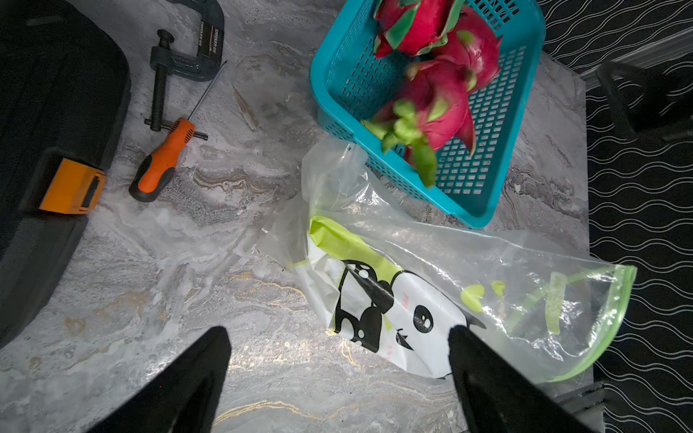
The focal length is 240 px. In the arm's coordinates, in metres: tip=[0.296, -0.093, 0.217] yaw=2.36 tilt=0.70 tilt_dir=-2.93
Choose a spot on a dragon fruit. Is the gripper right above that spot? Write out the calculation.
Dragon fruit: pixel (473, 46)
Spot straight below the gripper: (268, 269)
Gap right in the picture ≈ 0.247 m
Gap up in the picture ≈ 0.271 m
Picture right, in the arm's axes = (cos(yaw), sin(yaw)) = (cos(2.36), sin(2.36)) = (-0.710, 0.704)
Picture up, in the arm's axes = (-sin(yaw), cos(yaw)) = (-0.704, -0.710)
Move = gap right × picture right + gap up × picture up = 0.247 × (-0.710, 0.704) + 0.271 × (-0.704, -0.710) = (-0.366, -0.019) m
New position = tip + move = (0.296, -0.093) + (-0.366, -0.019) = (-0.070, -0.112) m
Distance to move = √((-0.366)² + (-0.019)²) = 0.366 m
Lined up (within 0.02 m)? 0.366 ≥ 0.02, so no
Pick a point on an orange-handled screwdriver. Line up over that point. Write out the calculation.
Orange-handled screwdriver: pixel (157, 167)
Spot straight below the gripper: (268, 269)
Gap right in the picture ≈ -0.104 m
Gap up in the picture ≈ 0.097 m
Picture right, in the arm's axes = (cos(yaw), sin(yaw)) = (cos(2.36), sin(2.36)) = (-0.710, 0.704)
Picture up, in the arm's axes = (-sin(yaw), cos(yaw)) = (-0.704, -0.710)
Move = gap right × picture right + gap up × picture up = -0.104 × (-0.710, 0.704) + 0.097 × (-0.704, -0.710) = (0.006, -0.142) m
New position = tip + move = (0.296, -0.093) + (0.006, -0.142) = (0.302, -0.235) m
Distance to move = √(0.006² + (-0.142)²) = 0.142 m
Lined up before the move (within 0.02 m)? 0.142 ≥ 0.02, so no
